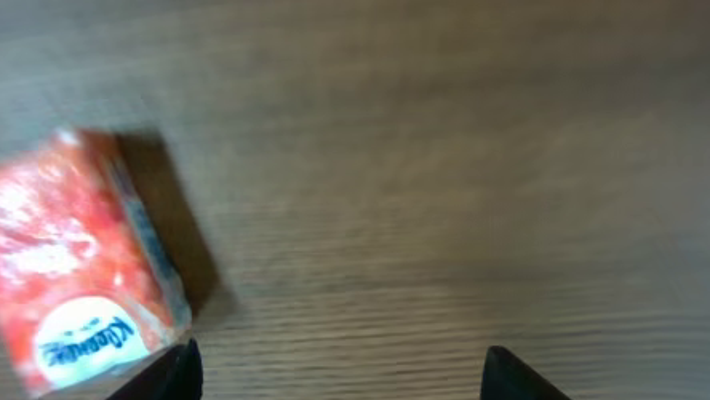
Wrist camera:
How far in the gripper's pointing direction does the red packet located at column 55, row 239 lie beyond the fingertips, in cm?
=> 6.2
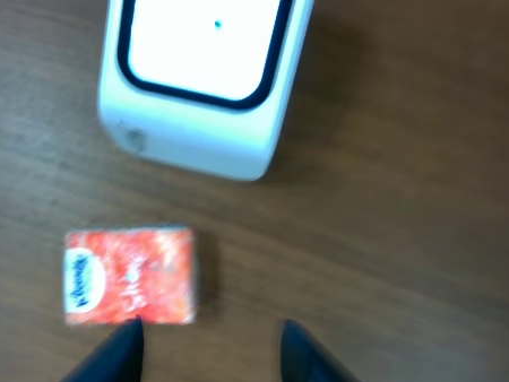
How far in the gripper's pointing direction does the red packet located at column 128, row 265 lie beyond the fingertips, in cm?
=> 9.2
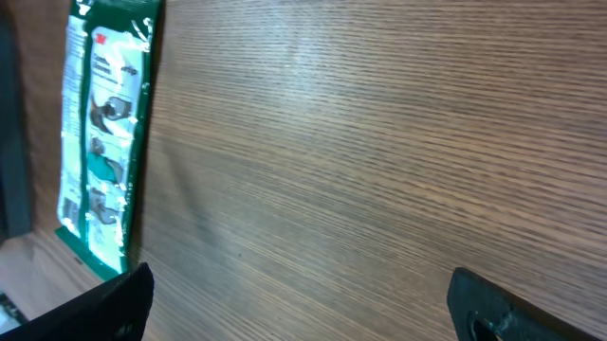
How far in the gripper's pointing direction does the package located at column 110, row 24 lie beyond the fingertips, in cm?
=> 20.7
